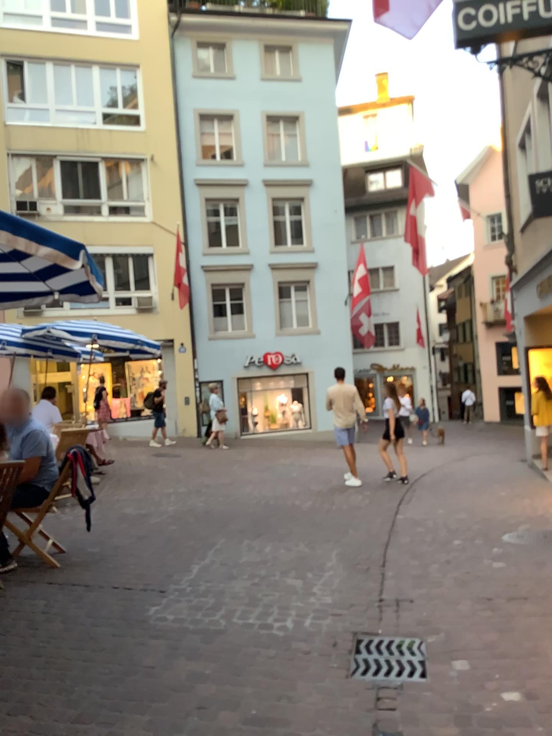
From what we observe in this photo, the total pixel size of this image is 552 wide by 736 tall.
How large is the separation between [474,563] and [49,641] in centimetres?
283

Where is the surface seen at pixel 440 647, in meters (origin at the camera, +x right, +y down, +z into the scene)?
(0.85, 1.47, 3.10)

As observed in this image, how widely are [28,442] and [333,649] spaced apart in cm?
273

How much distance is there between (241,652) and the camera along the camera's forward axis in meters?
3.09

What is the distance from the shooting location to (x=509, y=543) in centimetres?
464

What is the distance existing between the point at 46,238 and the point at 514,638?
3044 millimetres

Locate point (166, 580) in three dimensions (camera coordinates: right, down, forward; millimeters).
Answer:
(-739, 1510, 4137)

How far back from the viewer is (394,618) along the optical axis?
350 centimetres

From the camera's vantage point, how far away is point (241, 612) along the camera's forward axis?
11.8 feet

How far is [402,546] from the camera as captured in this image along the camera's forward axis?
479cm

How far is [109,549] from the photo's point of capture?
4.86 metres

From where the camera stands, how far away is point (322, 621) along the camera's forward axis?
3.48m

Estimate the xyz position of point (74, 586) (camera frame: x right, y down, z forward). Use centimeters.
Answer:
(-133, 151, 402)

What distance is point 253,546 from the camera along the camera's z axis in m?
4.89

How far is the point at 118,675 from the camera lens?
2850mm
